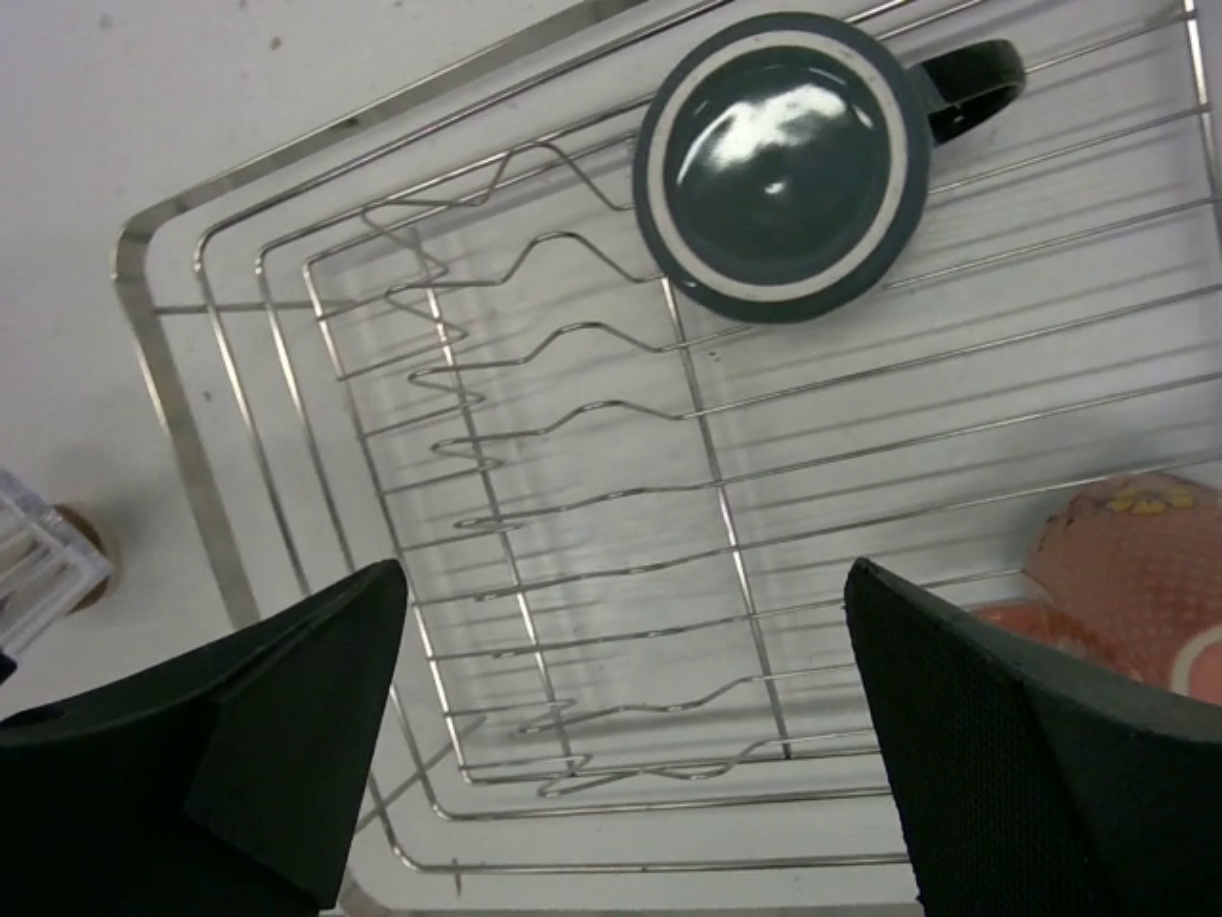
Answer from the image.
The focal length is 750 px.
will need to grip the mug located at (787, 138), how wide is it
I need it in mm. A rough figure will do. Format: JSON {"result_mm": 78}
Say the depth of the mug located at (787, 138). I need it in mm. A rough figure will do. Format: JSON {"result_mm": 203}
